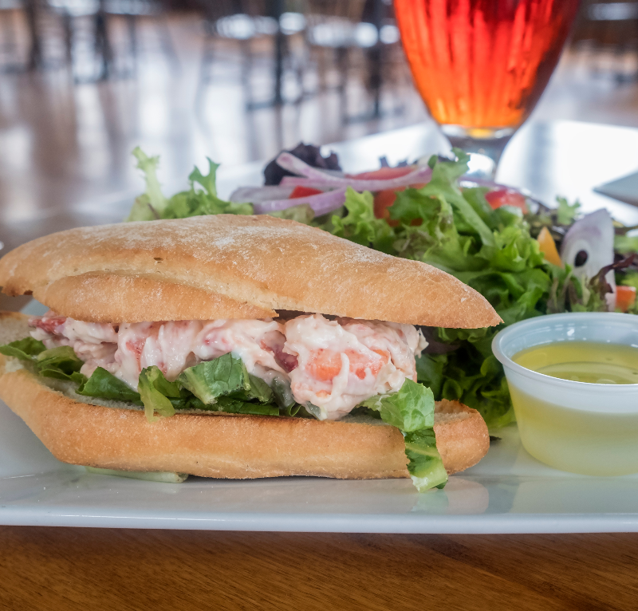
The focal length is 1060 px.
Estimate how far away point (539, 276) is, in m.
0.359
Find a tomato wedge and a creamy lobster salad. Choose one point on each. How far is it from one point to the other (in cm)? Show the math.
Tomato wedge: pixel (506, 199), depth ≈ 40.9 cm
Creamy lobster salad: pixel (262, 349), depth ≈ 30.7 cm
Difference in the image plane ≈ 10.4 cm
Depth difference = 40.9 - 30.7 = 10.2 cm
Total distance = sqrt(difference in the image plane^2 + depth difference^2) = sqrt(10.4^2 + 10.2^2) = 14.6 cm
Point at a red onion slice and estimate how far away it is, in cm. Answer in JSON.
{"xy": [334, 180], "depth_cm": 41.4}
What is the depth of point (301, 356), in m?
0.301
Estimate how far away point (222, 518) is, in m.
0.268
